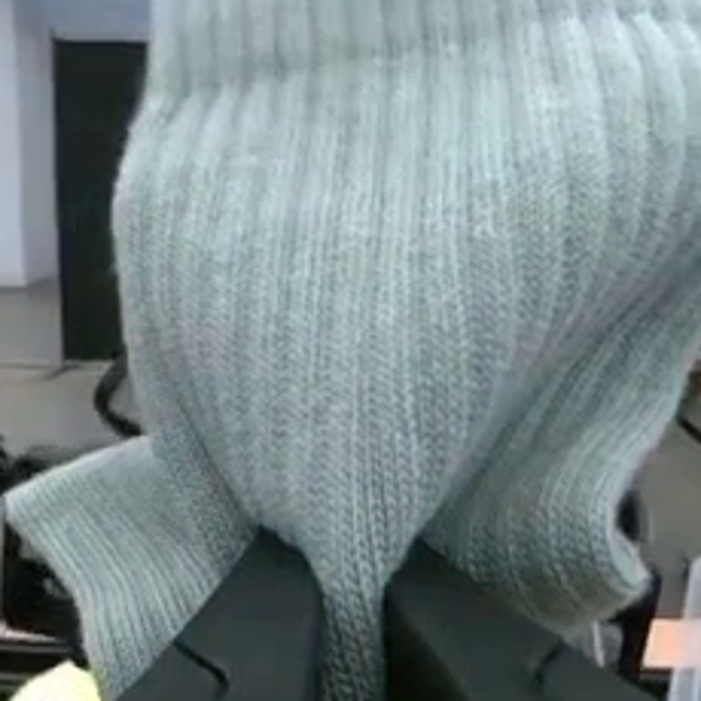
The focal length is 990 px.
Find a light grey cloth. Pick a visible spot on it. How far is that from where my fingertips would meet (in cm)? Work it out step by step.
Where the fingertips would meet: at (323, 562), depth: about 10.9 cm
Light grey cloth: at (458, 175), depth: about 9.6 cm
Ahead = object depth - fingertip depth = 9.6 - 10.9 = -1.3 cm
Right of the fingertips: about 1.2 cm
Down from the fingertips: about -4.0 cm
Straight-line distance = sqrt(ahead^2 + right^2 + down^2) = sqrt((-1.3)^2 + 1.2^2 + (-4.0)^2) = 4.4 cm
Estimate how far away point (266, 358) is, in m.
0.10
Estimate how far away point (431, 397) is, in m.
0.09
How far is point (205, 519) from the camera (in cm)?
10.6
